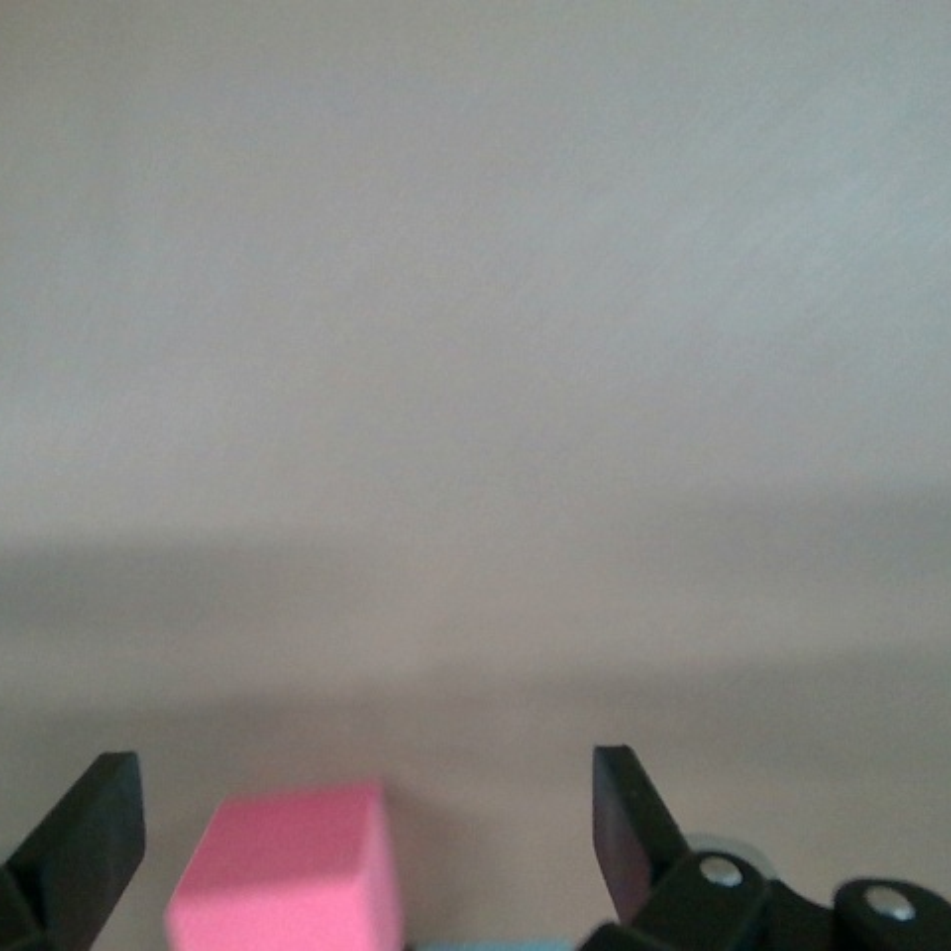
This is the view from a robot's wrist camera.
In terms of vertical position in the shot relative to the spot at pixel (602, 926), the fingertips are further up.
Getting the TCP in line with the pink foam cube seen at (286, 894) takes 0.028 m to the left and 0.070 m down.
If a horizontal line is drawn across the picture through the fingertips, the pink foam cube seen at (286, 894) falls below it.
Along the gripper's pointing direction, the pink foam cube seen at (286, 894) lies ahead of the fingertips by 0.054 m.
